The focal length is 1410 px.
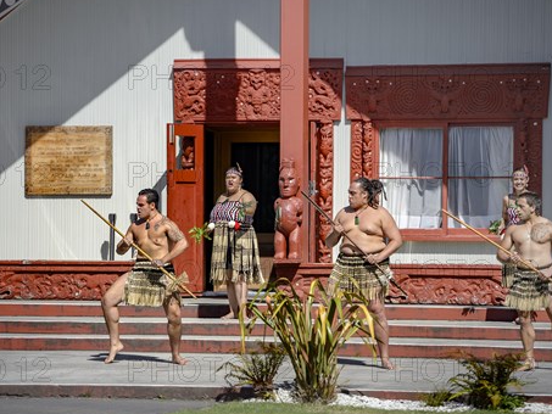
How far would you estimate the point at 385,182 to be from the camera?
63.7ft

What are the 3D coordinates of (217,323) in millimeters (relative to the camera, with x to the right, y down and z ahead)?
(-672, 1337, 16208)

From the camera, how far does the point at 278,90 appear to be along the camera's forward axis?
1919 centimetres

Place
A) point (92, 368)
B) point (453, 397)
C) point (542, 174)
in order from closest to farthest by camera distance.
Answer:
1. point (453, 397)
2. point (92, 368)
3. point (542, 174)

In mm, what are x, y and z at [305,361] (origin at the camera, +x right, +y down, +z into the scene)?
(249, 1310, 12007)

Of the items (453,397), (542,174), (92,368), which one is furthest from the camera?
(542,174)

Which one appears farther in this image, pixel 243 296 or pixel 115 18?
pixel 115 18

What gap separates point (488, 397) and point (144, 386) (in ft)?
10.2

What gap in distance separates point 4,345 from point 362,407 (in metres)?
5.58

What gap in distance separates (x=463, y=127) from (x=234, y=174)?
13.0ft

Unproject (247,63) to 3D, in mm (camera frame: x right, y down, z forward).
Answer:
(-383, -1957, 19294)

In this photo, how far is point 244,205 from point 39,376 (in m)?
4.09

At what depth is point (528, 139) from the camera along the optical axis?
62.2 feet

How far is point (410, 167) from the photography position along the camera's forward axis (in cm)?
1940

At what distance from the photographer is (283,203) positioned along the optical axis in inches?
661

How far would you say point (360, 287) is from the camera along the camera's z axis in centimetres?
1454

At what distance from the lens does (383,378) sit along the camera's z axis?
44.4 ft

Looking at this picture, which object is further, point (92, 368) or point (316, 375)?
point (92, 368)

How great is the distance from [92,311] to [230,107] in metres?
3.77

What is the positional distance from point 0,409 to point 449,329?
583 centimetres

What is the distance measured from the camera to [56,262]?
18165 mm

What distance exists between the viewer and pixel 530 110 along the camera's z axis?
62.1 ft
